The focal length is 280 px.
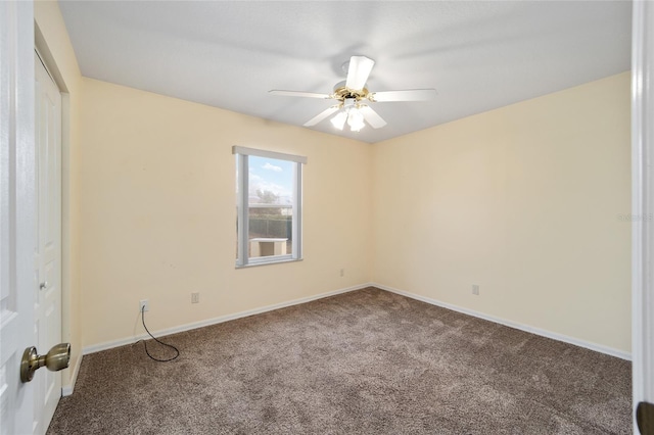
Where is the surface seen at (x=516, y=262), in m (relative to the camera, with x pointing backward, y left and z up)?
(-2.99, -2.05, -0.49)

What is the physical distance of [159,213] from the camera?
277 centimetres

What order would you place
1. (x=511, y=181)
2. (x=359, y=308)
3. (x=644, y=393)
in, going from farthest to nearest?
(x=359, y=308) > (x=511, y=181) > (x=644, y=393)

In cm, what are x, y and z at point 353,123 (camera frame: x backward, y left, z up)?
(-236, -22, 81)

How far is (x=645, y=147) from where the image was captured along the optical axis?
0.44m

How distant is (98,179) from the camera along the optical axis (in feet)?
8.07

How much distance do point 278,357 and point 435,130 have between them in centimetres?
330

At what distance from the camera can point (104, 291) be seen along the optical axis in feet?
8.18

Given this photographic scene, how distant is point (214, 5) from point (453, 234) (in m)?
3.32

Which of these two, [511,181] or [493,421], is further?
[511,181]

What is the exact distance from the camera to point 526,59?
7.04ft

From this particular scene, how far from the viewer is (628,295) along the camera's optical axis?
7.78 feet

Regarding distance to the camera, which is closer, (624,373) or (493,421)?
(493,421)

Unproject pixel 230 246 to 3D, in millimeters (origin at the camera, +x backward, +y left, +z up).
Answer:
(-3205, 1121, -338)

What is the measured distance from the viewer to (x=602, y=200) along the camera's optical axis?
2.46 meters

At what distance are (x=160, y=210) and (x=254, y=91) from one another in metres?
1.51

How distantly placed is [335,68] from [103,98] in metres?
2.09

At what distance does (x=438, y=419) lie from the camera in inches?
66.7

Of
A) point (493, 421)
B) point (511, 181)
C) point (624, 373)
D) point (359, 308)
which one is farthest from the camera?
point (359, 308)

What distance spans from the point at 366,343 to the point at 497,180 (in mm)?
2305

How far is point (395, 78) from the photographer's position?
7.88ft

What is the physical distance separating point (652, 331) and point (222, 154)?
332 cm

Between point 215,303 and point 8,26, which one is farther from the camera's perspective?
point 215,303
